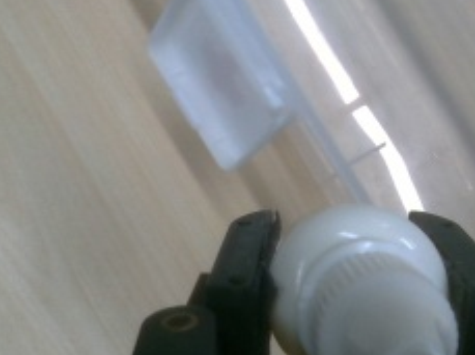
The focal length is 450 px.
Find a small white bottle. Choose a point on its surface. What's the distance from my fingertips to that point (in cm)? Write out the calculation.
Where the fingertips would meet: at (333, 242), depth ≈ 11.2 cm
Small white bottle: at (361, 306), depth ≈ 6.7 cm
Ahead = object depth - fingertip depth = 6.7 - 11.2 = -4.5 cm
Right of the fingertips ≈ 0.1 cm
Down from the fingertips ≈ 0.7 cm
Straight-line distance = √(ahead² + right² + down²) = √((-4.5)² + 0.1² + 0.7²) = 4.6 cm
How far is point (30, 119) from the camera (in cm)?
24.7
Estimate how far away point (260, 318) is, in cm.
7.8
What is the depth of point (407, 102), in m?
0.26
